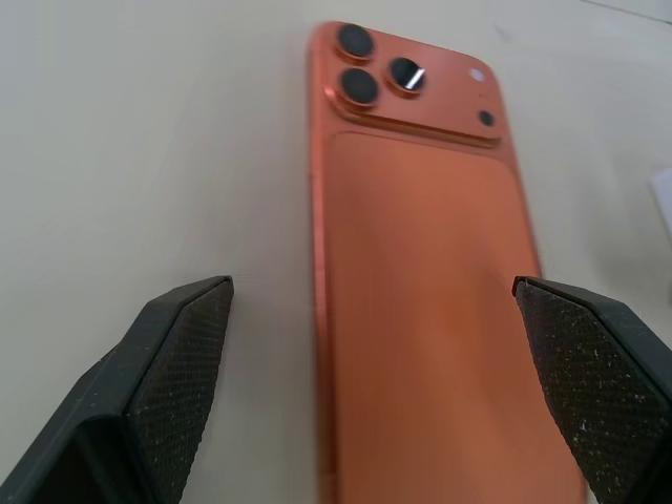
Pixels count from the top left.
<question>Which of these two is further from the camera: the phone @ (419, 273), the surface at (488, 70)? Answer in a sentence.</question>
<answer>Between the phone @ (419, 273) and the surface at (488, 70), the one lying at greater depth is the surface at (488, 70).</answer>
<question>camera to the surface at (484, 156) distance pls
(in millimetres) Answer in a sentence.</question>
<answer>The surface at (484, 156) appears at a camera distance of 142 mm.</answer>
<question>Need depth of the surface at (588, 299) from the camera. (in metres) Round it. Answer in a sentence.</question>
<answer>The surface at (588, 299) appears at a camera distance of 0.08 m.</answer>
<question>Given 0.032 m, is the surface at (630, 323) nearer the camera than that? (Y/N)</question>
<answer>N</answer>
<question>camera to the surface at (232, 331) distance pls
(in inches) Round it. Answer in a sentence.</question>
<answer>The distance from the camera to the surface at (232, 331) is 4 in.</answer>
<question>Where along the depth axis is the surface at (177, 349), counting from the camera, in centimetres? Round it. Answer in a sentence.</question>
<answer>The surface at (177, 349) sits 7 cm from the camera.</answer>
